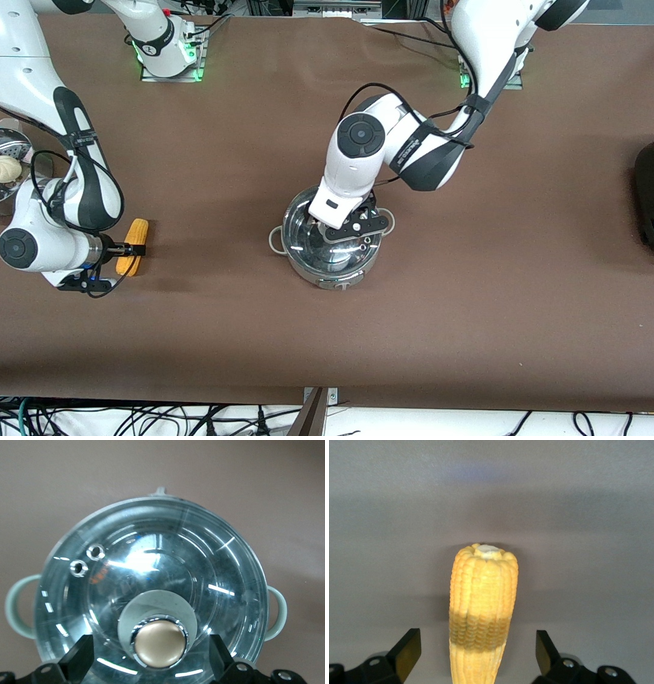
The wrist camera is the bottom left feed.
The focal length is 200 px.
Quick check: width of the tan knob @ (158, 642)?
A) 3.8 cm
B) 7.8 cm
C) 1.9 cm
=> A
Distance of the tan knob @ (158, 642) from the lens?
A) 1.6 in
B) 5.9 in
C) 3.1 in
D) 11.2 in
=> B
